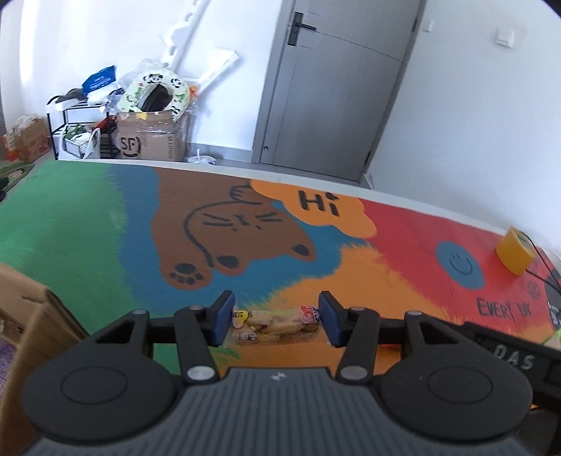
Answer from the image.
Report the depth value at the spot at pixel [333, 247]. 0.264 meters
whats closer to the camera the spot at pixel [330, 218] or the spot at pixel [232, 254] the spot at pixel [232, 254]
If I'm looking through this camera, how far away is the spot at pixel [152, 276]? 0.195 meters
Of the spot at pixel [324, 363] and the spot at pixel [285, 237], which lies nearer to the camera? the spot at pixel [324, 363]
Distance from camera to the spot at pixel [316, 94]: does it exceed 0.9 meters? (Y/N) Y
